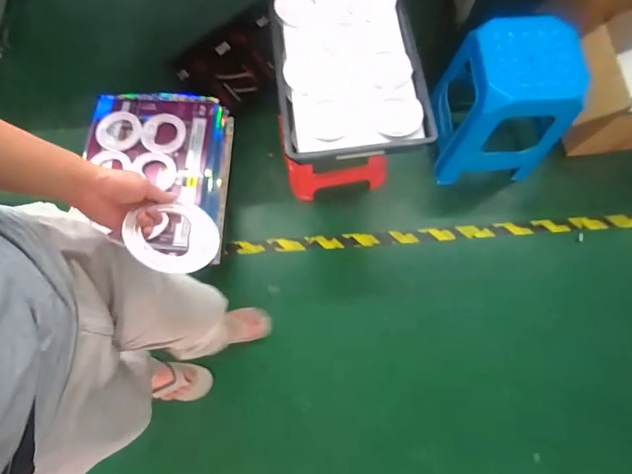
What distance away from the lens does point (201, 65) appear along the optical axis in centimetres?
159.9

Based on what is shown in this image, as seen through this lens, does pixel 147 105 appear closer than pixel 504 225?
Yes

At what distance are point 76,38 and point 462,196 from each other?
182.1cm

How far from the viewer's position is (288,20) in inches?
39.99

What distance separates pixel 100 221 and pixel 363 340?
3.353 ft

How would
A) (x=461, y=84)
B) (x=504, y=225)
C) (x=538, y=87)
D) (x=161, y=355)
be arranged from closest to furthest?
(x=538, y=87) < (x=161, y=355) < (x=504, y=225) < (x=461, y=84)

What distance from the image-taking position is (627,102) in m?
1.111

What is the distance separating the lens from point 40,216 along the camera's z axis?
1.755 ft

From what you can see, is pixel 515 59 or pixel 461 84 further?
pixel 461 84

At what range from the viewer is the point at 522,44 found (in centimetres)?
105.2

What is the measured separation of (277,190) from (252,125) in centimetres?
26.2

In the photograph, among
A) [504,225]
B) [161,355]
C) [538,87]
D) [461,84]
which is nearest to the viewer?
[538,87]

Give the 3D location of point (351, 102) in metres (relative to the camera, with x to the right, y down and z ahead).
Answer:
(0.091, -0.341, 0.962)

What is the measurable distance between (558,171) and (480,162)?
1.278ft

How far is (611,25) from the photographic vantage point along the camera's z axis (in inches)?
52.89

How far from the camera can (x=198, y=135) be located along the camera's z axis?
1.229m

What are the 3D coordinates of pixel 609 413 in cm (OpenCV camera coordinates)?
(82.1, 49.5, 106.2)

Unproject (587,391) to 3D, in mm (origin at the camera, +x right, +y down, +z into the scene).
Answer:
(783, 446, 1095)

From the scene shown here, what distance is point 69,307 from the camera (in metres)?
0.511

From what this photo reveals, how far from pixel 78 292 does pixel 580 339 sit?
1.300 meters

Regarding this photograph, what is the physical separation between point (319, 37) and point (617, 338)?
1.200 m

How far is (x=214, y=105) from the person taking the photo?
127.4 cm

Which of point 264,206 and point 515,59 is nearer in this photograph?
point 515,59
